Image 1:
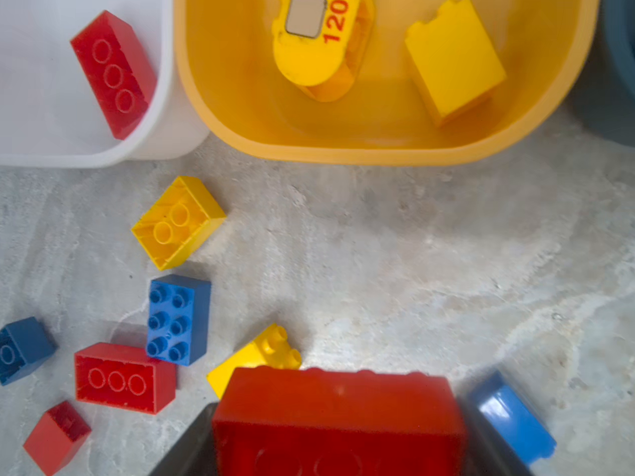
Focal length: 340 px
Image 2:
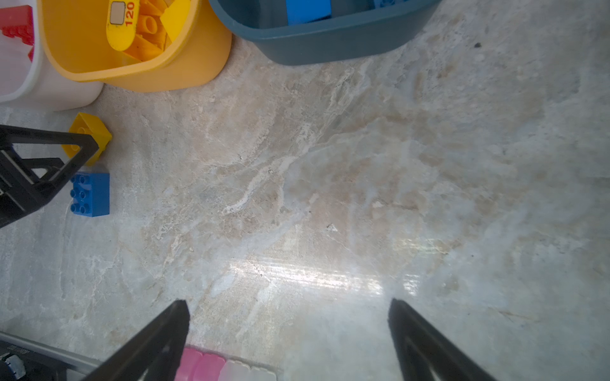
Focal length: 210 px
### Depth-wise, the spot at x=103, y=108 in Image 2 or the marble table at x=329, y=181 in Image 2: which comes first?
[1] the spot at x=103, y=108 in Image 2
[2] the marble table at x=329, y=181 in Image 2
2

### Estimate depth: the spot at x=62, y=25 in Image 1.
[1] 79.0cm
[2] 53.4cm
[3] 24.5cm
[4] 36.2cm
3

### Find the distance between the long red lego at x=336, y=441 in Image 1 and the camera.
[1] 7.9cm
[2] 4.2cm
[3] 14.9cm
1

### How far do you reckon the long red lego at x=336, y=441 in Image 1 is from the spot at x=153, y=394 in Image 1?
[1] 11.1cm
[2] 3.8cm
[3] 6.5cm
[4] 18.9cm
4

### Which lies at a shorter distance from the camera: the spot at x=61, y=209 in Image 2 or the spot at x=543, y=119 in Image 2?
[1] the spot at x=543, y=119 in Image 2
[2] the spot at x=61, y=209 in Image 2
1

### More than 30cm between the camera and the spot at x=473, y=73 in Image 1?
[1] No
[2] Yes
1

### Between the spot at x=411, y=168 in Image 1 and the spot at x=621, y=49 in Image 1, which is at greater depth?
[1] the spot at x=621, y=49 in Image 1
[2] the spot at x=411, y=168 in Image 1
2

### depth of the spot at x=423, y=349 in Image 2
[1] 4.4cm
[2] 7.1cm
2

